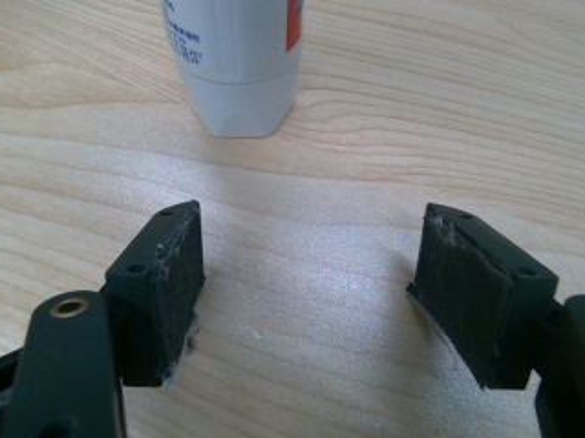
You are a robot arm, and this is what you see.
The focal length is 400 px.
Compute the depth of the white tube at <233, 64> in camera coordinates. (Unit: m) 0.102
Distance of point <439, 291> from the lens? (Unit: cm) 8.7
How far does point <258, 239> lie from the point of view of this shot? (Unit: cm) 11.4
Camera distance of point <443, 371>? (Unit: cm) 9.9
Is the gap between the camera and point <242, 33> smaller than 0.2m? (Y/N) Y.
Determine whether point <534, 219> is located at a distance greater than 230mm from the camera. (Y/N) N.
